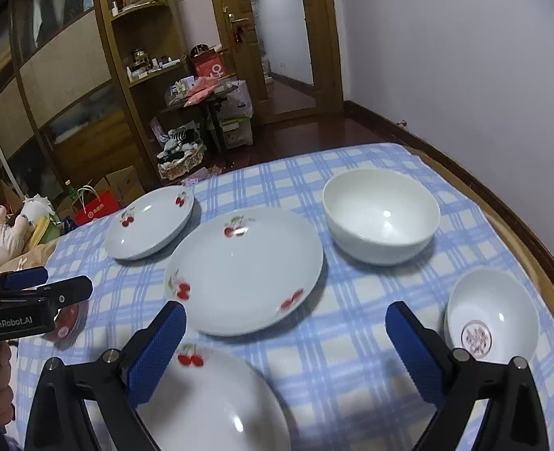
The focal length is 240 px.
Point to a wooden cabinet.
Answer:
(89, 89)

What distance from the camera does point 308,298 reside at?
244 mm

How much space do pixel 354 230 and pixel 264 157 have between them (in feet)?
4.182

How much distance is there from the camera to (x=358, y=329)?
0.208 meters

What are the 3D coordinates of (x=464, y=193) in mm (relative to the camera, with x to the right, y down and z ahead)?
(324, -58, 332)

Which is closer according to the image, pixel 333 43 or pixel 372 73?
pixel 372 73

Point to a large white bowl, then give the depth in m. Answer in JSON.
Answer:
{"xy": [382, 216], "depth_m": 0.301}

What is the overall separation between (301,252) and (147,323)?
0.210 metres

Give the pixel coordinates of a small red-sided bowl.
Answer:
(493, 316)

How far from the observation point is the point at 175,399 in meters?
0.179

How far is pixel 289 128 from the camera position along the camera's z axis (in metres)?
1.819

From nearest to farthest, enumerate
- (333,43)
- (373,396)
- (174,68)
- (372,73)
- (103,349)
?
(373,396) → (103,349) → (174,68) → (372,73) → (333,43)

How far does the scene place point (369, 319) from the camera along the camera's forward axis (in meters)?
0.213

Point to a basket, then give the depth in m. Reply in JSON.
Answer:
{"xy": [183, 164], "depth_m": 1.231}

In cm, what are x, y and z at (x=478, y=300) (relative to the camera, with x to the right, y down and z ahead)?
(20.9, 7.6, 18.0)

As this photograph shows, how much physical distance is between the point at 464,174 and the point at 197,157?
1431mm

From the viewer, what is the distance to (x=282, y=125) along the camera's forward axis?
1877 mm

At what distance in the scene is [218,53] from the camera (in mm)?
1406

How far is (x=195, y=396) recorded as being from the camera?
184mm

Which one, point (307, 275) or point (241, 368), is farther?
point (307, 275)

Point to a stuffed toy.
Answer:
(6,232)

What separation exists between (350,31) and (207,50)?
1.097 meters
